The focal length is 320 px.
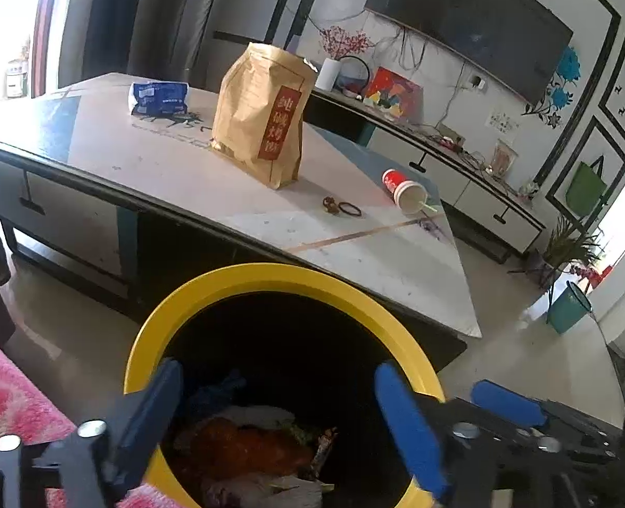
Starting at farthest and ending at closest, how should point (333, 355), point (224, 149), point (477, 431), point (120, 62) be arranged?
1. point (120, 62)
2. point (224, 149)
3. point (333, 355)
4. point (477, 431)

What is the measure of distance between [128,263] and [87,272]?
7.39 inches

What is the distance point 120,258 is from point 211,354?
39.6cm

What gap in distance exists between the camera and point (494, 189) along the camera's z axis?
5.513 ft

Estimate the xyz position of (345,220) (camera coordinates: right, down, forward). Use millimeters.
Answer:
(64, -64, 609)

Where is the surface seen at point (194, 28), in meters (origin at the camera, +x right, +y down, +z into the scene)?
(-0.660, -1.401, 1.488)

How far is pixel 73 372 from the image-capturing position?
0.574m

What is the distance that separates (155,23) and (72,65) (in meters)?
0.641

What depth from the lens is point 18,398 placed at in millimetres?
94

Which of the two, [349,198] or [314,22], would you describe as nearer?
[349,198]

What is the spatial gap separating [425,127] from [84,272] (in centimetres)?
199.0

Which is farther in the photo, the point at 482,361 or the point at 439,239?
the point at 482,361

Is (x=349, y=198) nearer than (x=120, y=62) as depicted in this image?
Yes

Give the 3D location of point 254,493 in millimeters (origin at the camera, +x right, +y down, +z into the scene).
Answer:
(-60, 272, 285)

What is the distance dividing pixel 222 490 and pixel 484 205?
6.419ft

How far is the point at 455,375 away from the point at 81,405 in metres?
1.247

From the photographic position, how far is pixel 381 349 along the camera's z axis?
0.318 meters

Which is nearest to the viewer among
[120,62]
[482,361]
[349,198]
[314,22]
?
[349,198]

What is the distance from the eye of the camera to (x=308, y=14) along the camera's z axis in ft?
5.361

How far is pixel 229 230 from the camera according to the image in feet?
1.542

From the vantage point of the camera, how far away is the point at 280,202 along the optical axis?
57.2 cm

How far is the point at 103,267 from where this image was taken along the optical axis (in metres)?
0.602

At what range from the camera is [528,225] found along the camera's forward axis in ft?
5.669
